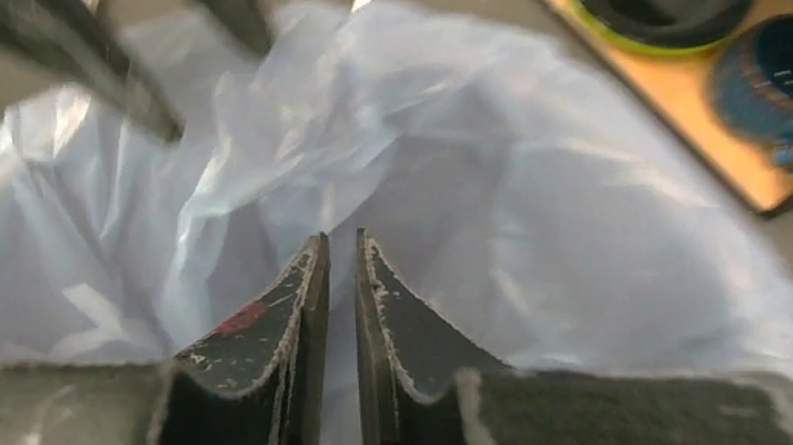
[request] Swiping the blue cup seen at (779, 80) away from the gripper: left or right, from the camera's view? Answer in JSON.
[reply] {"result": "right"}
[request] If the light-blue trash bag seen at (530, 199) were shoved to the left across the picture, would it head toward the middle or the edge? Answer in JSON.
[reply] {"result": "the middle"}
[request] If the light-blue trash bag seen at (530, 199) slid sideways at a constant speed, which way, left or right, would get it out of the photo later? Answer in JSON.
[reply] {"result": "left"}
